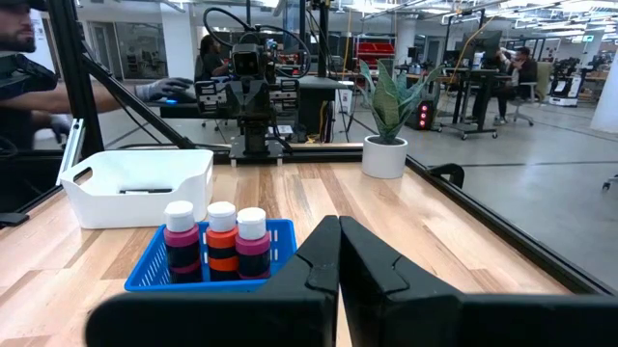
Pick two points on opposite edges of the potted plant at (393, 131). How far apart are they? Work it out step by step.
Physical size ~ 22.0 cm
Edge pixels: (389, 177), (399, 73)
Apparent size = sqrt((399 - 389)**2 + (177 - 73)**2) = 104 px
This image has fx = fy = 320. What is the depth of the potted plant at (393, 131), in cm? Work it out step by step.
Depth = focal length * physical size / apparent size = 320 * 22.0 / 104 = 67.7 cm
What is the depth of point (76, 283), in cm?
34.9
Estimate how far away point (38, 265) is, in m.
0.37
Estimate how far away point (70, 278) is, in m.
0.36
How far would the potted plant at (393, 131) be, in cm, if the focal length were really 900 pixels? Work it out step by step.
Depth = focal length * physical size / apparent size = 900 * 22.0 / 104 = 190.4 cm
